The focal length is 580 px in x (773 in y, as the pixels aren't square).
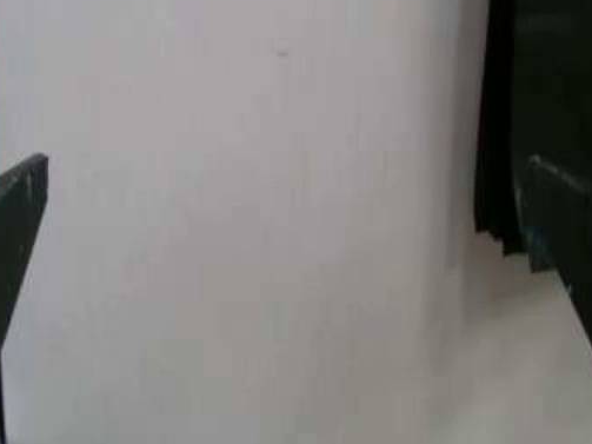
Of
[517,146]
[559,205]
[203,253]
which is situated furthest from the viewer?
[203,253]

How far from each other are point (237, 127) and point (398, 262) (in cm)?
15.9

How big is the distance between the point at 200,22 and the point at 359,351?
0.250m

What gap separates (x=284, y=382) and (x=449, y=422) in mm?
142

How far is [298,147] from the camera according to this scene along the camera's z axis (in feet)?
1.582

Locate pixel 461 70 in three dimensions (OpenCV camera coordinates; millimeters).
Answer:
(130, -90, 464)

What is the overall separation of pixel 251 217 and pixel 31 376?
246 millimetres

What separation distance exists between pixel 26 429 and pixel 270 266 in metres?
0.272

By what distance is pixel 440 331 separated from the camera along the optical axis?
1.661 feet

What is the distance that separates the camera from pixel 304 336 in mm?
513

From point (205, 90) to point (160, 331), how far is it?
0.170 meters

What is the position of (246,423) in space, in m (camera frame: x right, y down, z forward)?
(-0.046, 0.136, 0.532)

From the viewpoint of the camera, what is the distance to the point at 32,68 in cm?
48.1

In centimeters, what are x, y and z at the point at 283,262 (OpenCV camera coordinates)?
(-1.2, 2.5, 50.2)

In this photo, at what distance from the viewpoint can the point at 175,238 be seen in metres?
0.503

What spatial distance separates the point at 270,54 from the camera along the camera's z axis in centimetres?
46.9

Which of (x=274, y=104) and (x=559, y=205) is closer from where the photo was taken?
(x=559, y=205)

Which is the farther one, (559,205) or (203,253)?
(203,253)

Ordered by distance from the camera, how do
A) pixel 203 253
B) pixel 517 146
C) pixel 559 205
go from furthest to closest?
1. pixel 203 253
2. pixel 517 146
3. pixel 559 205

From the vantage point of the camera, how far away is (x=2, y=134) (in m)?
0.494

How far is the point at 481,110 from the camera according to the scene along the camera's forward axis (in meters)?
0.428

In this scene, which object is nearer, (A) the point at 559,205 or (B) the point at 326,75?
(A) the point at 559,205

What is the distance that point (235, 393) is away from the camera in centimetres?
52.8
